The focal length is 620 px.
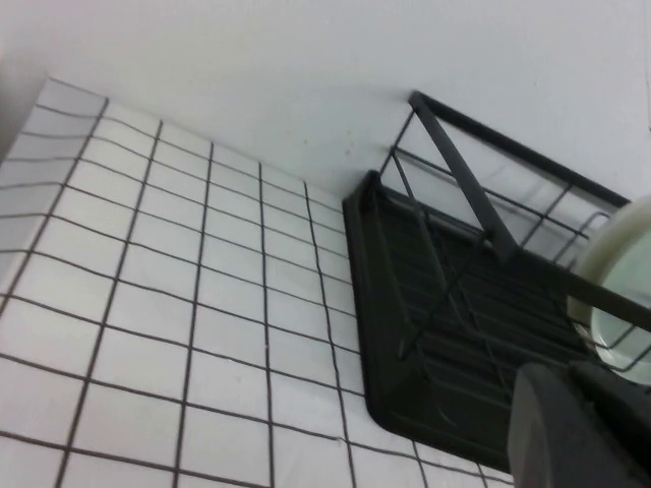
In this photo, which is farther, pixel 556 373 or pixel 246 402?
pixel 246 402

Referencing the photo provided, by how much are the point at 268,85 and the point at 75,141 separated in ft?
0.528

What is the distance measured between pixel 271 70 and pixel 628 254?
1.044ft

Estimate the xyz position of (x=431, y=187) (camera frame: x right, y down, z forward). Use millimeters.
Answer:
(100, -60, 597)

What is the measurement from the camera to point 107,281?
1.090 ft

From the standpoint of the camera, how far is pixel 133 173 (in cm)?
42.7

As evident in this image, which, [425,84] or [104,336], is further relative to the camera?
[425,84]

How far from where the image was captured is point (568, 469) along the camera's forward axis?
77 mm

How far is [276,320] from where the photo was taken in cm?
38.4

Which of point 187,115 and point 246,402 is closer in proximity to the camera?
point 246,402

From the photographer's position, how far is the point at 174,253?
381 mm

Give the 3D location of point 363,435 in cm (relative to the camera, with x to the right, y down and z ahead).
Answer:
(2.0, 10.2, 34.0)

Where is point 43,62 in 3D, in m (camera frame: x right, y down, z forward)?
(-0.216, -0.142, 0.473)

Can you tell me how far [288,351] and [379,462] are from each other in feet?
0.268

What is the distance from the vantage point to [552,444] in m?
0.084

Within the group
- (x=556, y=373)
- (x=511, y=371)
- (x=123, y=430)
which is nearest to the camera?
(x=556, y=373)

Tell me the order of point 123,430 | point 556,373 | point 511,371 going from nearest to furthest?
point 556,373, point 123,430, point 511,371

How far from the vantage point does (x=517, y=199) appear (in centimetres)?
62.6

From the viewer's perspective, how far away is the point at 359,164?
566 mm

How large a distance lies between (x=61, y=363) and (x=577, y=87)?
0.484 meters

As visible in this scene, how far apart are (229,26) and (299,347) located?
25.7cm

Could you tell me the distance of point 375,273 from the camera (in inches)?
18.31

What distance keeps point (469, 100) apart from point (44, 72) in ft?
1.145
